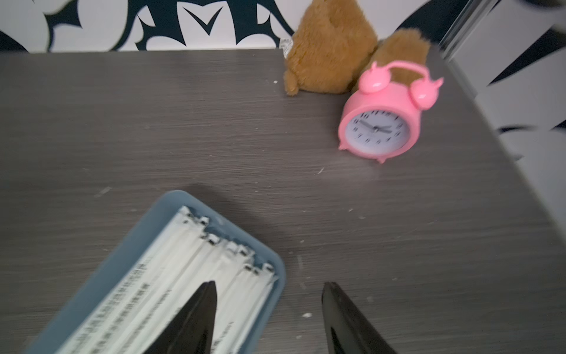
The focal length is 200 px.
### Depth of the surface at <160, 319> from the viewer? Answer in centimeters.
22.3 centimeters, roughly.

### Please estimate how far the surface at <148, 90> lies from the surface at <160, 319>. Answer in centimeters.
I get 37.8 centimeters.

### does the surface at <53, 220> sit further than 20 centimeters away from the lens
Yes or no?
Yes

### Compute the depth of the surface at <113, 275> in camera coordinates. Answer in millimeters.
I'd say 230 millimeters.

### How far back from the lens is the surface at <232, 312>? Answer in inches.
The camera is 8.9 inches from the surface at <232, 312>.

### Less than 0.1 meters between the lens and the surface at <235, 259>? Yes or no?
No

